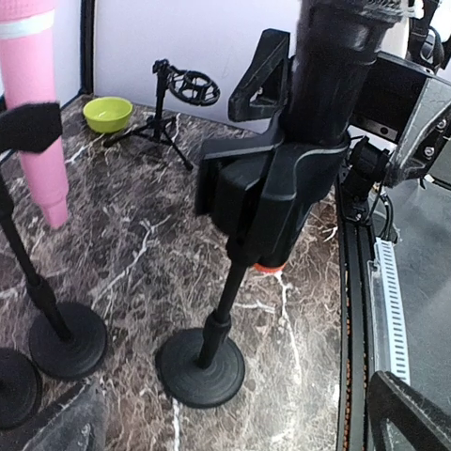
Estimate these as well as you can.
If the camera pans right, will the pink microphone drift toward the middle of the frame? No
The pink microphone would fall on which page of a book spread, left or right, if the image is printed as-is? Left
